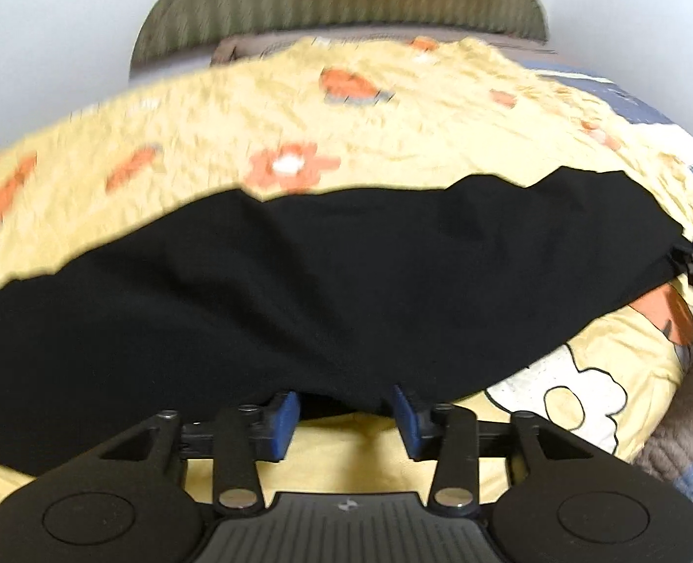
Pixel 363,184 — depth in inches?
About 13.1 inches
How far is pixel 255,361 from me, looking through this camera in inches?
About 7.2 inches
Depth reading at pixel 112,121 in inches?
About 18.8 inches
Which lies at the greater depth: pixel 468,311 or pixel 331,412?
Pixel 468,311
